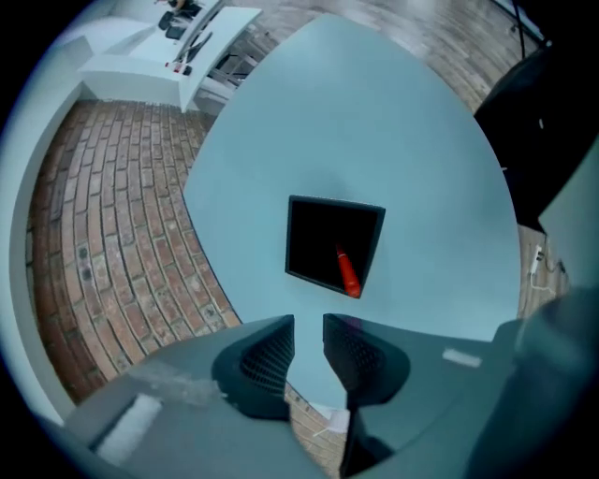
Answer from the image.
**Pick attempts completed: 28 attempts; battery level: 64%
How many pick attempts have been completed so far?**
28 attempts

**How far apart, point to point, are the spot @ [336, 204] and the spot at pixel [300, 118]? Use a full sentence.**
The straight-line distance between the spot @ [336, 204] and the spot at pixel [300, 118] is 0.201 m.

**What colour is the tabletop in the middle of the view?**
Pale blue-grey

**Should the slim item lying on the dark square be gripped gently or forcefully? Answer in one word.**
Gently

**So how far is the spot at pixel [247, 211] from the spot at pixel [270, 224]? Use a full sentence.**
The straight-line distance between the spot at pixel [247, 211] and the spot at pixel [270, 224] is 0.072 m.

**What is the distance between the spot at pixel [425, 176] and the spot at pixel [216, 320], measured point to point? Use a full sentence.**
Taking depth into account, the spot at pixel [425, 176] and the spot at pixel [216, 320] are 0.644 m apart.

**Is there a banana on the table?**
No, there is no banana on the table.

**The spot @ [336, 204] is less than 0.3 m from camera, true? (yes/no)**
Yes.

